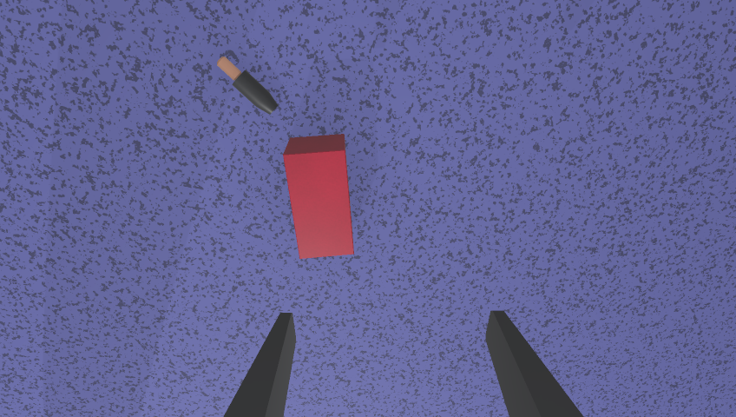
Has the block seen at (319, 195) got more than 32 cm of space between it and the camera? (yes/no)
no
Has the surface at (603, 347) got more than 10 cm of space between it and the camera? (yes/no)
yes
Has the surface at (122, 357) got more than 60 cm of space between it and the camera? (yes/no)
no
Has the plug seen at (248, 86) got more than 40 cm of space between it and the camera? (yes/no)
no
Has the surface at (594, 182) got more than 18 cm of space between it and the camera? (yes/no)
yes
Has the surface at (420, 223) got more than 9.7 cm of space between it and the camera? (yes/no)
yes
